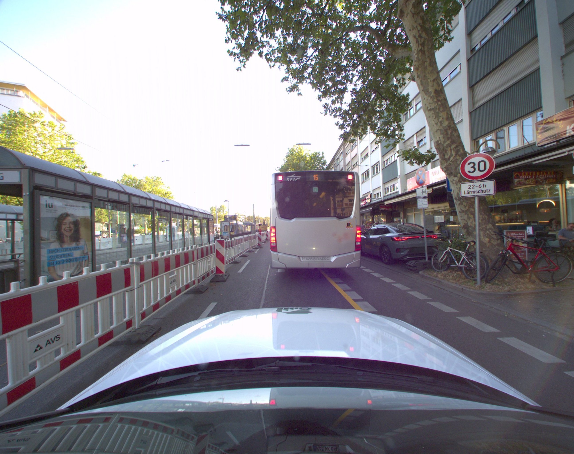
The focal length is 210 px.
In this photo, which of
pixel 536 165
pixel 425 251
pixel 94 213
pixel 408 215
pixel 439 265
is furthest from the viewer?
pixel 408 215

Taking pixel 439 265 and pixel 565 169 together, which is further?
pixel 565 169

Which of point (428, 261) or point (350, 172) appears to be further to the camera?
point (428, 261)

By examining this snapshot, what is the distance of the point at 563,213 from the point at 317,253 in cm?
955

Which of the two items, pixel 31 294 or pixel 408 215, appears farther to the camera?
pixel 408 215

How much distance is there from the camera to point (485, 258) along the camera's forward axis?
5.06 meters

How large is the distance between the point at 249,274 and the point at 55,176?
5011 mm

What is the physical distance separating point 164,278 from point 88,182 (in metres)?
3.51

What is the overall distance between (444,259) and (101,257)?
7.82 metres

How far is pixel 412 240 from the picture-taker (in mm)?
7688

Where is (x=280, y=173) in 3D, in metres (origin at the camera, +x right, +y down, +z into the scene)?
(-0.30, -1.47, 6.07)

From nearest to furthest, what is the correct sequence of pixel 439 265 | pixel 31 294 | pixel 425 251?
pixel 31 294 < pixel 439 265 < pixel 425 251

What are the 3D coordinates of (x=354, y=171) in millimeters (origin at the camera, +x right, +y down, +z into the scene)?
(1746, -1460, 5893)

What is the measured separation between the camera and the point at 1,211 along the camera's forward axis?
1047 cm

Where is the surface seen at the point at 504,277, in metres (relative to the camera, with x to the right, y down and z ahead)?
(5.08, 1.21, 5.10)

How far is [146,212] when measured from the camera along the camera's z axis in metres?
9.58

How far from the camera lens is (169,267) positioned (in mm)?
4038

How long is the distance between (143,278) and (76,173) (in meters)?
4.18

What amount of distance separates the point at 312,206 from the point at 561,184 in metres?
9.71

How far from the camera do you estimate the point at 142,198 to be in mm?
7470

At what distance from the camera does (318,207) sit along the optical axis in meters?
5.87

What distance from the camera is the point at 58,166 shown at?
16.4 ft

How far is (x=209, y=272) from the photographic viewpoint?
625cm
